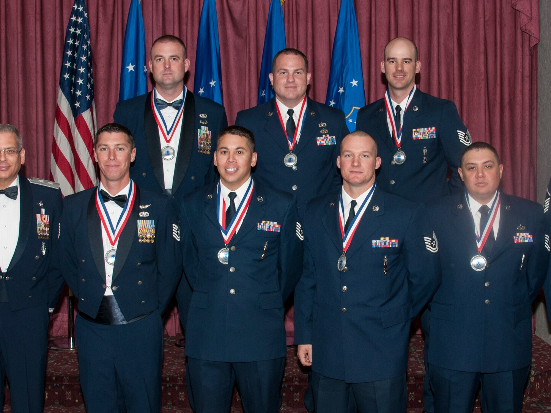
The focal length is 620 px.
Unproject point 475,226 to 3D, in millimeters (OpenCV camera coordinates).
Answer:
(1040, 103, 3152)

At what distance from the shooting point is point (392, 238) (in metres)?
3.01

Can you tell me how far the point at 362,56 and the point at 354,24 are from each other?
0.32 meters

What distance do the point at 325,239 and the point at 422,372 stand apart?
1.72 m

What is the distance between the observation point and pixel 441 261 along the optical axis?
320cm

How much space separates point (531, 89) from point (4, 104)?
4.73m

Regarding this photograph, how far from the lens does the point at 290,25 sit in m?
5.51

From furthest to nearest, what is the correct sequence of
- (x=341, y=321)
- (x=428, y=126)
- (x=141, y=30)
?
(x=141, y=30) → (x=428, y=126) → (x=341, y=321)

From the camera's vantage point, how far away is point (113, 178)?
331 cm

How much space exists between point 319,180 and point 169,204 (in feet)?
3.14

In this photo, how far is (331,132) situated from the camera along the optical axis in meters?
3.87

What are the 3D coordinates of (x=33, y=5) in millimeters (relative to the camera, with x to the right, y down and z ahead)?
(-2168, -1807, 5658)

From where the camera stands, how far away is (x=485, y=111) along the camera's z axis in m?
5.39

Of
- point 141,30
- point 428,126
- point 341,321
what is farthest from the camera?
point 141,30

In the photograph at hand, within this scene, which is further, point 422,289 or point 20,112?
point 20,112

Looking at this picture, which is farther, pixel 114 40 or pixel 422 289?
pixel 114 40

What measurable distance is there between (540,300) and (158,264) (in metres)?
3.47

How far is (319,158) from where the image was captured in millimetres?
3817

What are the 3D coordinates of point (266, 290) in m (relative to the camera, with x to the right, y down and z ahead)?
(-0.04, 0.43, 3.14)

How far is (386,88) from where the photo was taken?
548 cm

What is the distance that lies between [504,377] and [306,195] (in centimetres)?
153

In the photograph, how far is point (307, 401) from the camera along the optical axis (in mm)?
3992

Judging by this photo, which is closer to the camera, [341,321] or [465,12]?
[341,321]
